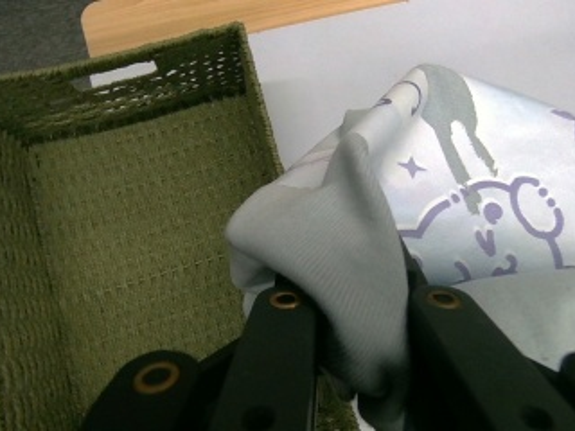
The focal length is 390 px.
Which is nearer in depth, the spot at (423,318) or the spot at (148,49)? The spot at (423,318)
Which is nearer in depth, the spot at (349,51) or the spot at (392,327)? The spot at (392,327)
Depth reading at the spot at (35,114), in m? 0.392 metres
